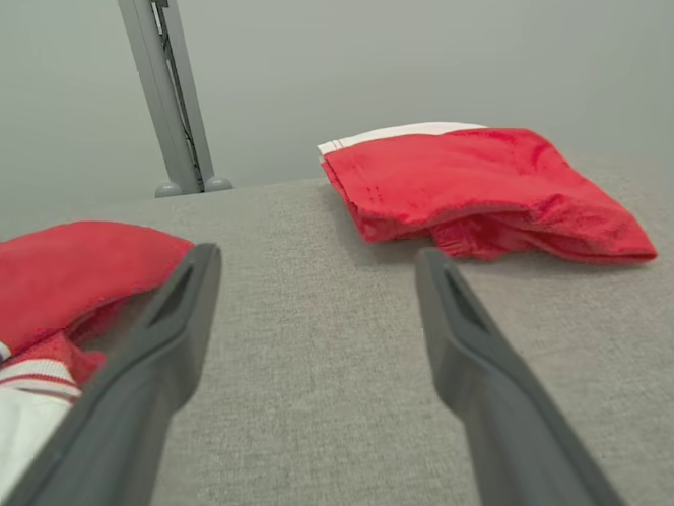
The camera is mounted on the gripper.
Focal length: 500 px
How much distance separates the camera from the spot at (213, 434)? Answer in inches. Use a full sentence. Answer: The spot at (213, 434) appears at a camera distance of 7.6 in.
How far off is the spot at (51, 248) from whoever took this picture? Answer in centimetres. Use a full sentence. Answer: In this image, the depth of the spot at (51, 248) is roughly 22.0 cm.
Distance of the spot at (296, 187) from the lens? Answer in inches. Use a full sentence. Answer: The z-distance from the camera to the spot at (296, 187) is 15.4 in.
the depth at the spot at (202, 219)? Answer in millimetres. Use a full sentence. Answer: Along the camera's viewing axis, the spot at (202, 219) is 348 mm out.
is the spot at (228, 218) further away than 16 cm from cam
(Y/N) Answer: Y
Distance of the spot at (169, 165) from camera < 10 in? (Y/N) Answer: N
